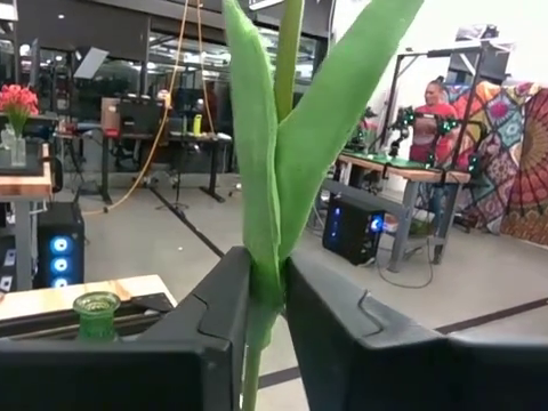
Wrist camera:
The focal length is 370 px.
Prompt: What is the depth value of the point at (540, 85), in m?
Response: 4.22 meters.

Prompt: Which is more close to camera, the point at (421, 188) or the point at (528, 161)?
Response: The point at (421, 188).

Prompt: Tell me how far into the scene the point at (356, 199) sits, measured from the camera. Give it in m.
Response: 3.30 meters.

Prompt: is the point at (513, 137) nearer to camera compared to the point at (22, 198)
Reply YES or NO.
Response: NO.

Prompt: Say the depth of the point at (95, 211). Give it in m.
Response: 3.51 meters.

